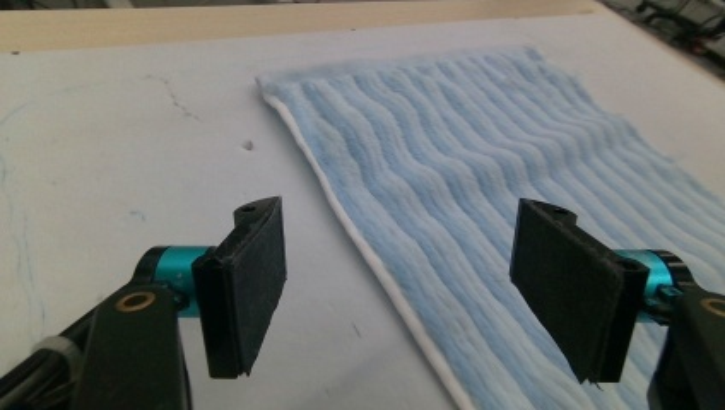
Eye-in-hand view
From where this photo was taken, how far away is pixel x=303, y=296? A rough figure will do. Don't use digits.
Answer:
one hundred forty-two millimetres
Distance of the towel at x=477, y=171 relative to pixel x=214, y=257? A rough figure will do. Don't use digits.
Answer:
one hundred seventy-five millimetres
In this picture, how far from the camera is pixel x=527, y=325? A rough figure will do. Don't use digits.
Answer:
one hundred sixty millimetres
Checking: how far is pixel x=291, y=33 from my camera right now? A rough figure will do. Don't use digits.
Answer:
two hundred fifty-eight millimetres
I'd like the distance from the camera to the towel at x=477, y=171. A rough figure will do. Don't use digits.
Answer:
two hundred fourteen millimetres
